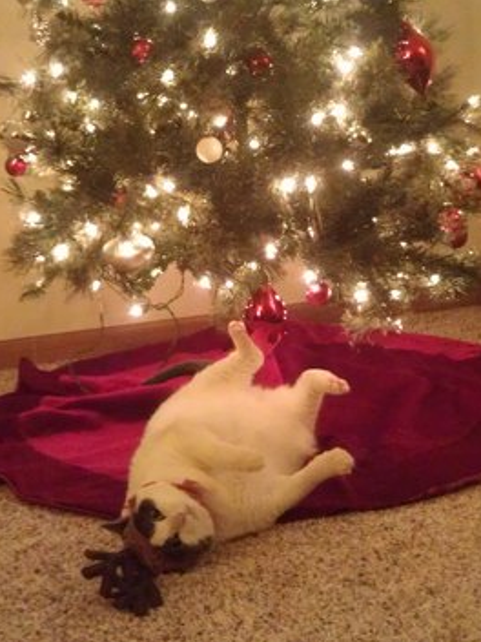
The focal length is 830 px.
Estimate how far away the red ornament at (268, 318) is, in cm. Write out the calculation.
Edges: (266, 285), (266, 352)
Physical span ~ 11.7 cm
Span in the image = 352 - 285 = 67 px
Depth = focal length * physical span / span in the image = 830 * 11.7 / 67 = 144.9 cm
